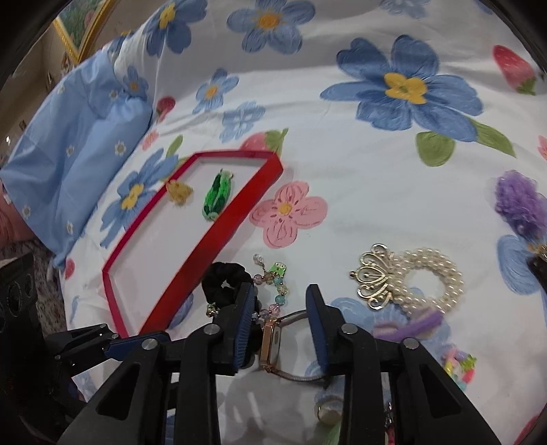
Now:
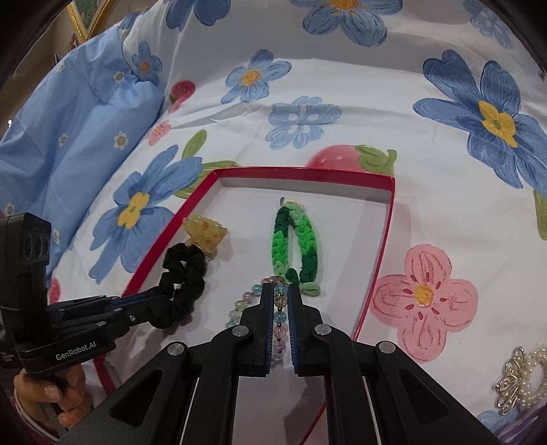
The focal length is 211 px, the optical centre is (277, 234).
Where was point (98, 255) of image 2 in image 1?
[107, 231]
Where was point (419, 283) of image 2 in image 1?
[283, 203]
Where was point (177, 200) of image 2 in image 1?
[161, 183]
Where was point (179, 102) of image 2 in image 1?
[164, 114]
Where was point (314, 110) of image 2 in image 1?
[249, 111]
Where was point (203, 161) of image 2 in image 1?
[179, 157]
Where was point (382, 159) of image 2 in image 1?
[277, 136]
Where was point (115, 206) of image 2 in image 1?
[119, 197]
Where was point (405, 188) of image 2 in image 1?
[289, 151]
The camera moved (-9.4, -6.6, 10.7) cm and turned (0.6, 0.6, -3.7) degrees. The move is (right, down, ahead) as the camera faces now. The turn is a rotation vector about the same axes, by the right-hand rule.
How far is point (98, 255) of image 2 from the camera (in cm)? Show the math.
Match in image 1: (107, 231)
Lens distortion: too large to triangulate
Depth by eye ≈ 27.3 cm
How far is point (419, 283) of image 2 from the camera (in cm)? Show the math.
Match in image 1: (283, 203)
Lens distortion: too large to triangulate
Depth by eye ≈ 12.1 cm
